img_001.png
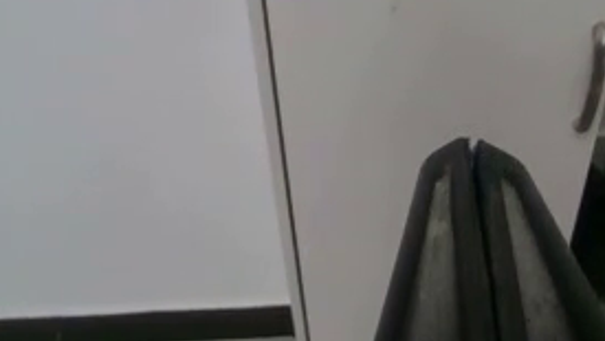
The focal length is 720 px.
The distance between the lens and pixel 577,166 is fifty-eight centimetres.
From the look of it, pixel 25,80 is ninety centimetres from the camera.
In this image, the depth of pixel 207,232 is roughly one hundred five centimetres.
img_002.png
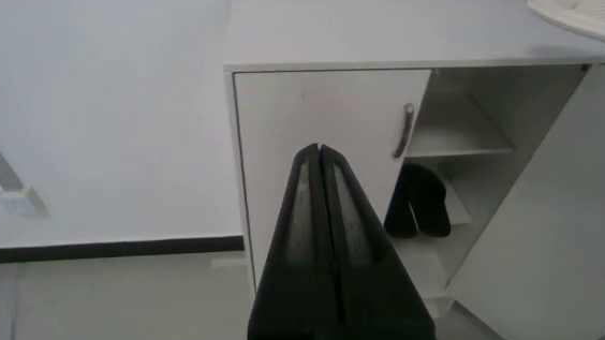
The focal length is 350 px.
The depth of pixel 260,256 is sixty-eight centimetres.
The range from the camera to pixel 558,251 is sixty-six centimetres.
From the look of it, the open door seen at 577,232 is sixty-two centimetres from the camera.
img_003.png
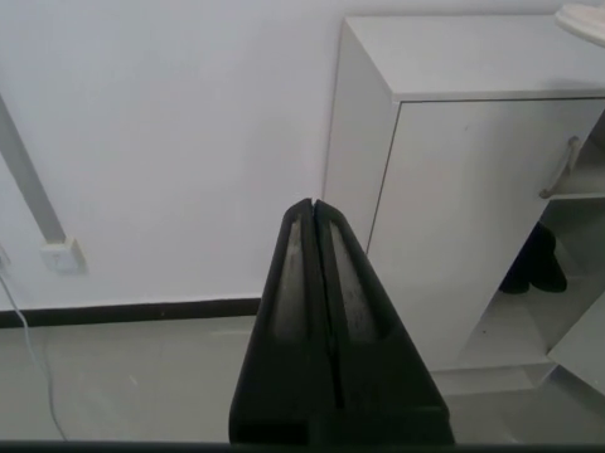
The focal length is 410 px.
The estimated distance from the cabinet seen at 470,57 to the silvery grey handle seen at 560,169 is nineteen centimetres.
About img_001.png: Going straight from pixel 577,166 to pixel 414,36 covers nineteen centimetres.
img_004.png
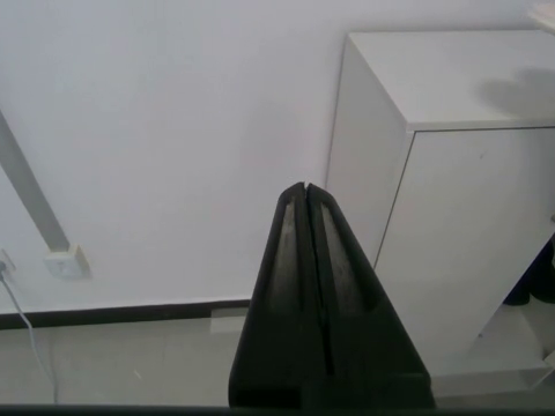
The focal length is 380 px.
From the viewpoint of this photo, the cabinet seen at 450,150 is forty centimetres away.
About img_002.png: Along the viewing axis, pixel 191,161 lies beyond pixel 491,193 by thirteen centimetres.
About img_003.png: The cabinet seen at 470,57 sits fifty-four centimetres from the camera.
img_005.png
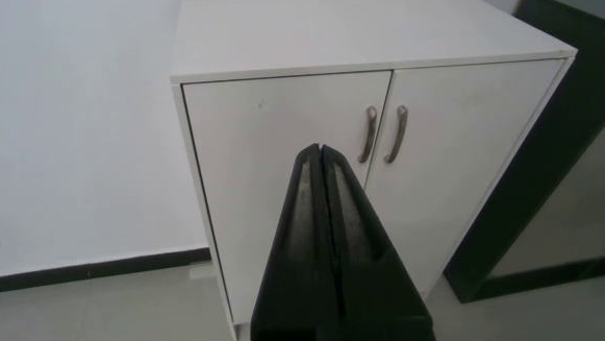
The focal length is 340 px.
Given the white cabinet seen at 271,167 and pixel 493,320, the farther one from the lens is pixel 493,320.
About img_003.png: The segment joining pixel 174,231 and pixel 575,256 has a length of eighty-eight centimetres.
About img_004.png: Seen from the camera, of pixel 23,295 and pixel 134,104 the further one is pixel 23,295.
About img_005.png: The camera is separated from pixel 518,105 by fifty-two centimetres.
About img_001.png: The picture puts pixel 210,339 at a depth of one hundred twenty centimetres.
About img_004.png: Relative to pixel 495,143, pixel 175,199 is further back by thirty-nine centimetres.
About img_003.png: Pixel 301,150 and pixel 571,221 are sixty centimetres apart.
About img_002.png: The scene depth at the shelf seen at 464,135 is seventy centimetres.
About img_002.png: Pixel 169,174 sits ninety centimetres from the camera.
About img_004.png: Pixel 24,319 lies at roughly ninety-five centimetres from the camera.
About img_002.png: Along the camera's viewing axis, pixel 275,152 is fifty-one centimetres out.
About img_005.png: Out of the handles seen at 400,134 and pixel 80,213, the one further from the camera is pixel 80,213.
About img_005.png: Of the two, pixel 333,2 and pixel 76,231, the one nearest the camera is pixel 333,2.
